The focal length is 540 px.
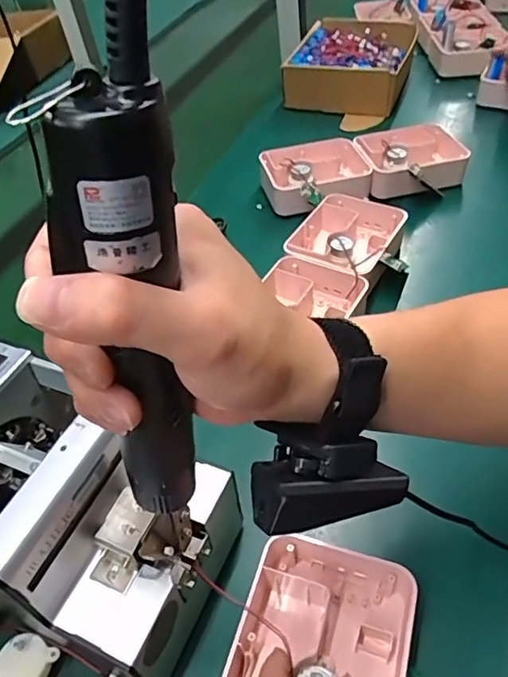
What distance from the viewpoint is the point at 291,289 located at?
561 millimetres

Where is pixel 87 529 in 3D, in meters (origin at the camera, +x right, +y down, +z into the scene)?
(-0.103, 0.118, 0.337)

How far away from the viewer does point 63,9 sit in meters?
1.033

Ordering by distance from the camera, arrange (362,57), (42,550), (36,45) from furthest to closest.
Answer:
1. (36,45)
2. (362,57)
3. (42,550)

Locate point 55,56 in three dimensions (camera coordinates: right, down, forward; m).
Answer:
(-0.411, -0.582, 1.126)

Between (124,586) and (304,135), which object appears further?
(304,135)

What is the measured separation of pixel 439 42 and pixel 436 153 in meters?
0.333

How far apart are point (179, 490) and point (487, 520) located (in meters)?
0.246

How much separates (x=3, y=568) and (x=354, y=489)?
17.3 centimetres

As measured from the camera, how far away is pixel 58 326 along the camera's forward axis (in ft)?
0.557

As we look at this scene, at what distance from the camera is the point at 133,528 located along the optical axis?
1.026ft

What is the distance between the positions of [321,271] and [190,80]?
0.855 meters

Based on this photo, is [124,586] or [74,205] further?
[124,586]

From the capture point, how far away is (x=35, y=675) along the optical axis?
337 millimetres

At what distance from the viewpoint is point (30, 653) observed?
1.120ft

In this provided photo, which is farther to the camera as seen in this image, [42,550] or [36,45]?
[36,45]

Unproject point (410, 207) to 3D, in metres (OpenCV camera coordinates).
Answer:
(0.195, -0.163, 0.677)

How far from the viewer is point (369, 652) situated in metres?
0.349

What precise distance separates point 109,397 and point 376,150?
589 millimetres

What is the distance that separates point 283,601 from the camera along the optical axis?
37.0 centimetres

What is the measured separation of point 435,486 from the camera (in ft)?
1.340

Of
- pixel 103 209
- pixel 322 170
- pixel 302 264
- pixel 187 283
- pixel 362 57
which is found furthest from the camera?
pixel 362 57

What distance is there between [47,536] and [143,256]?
0.602 feet
